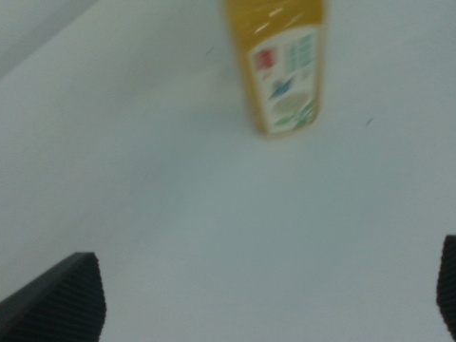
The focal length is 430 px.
Q1. Do I correct left or right to get aligned with the bottle?
A1. Right

Q2. How far forward along the approach axis does the bottle sit relative to the gripper's fingertips? (in inches)
A2. Around 6.9 in

